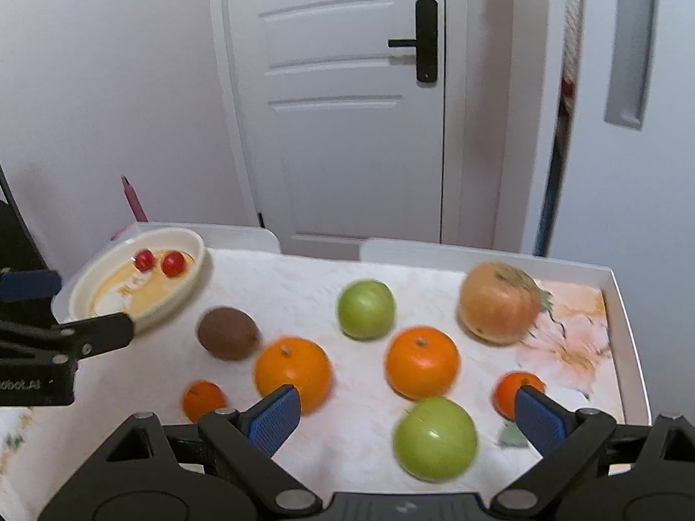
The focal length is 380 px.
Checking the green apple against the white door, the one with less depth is the green apple.
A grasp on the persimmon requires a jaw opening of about 0.055 m.
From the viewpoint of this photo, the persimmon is 0.269 m away.
